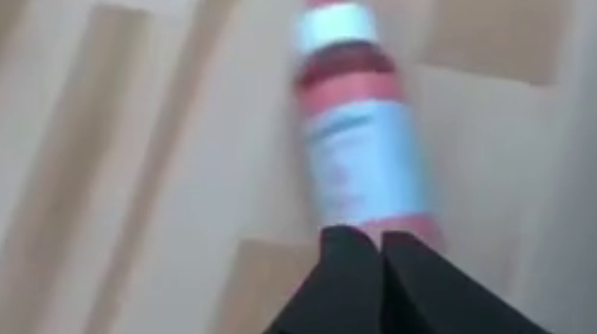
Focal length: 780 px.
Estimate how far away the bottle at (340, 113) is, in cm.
23.2
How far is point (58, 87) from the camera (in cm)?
30.3
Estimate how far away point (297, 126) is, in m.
0.276
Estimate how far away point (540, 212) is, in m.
0.250
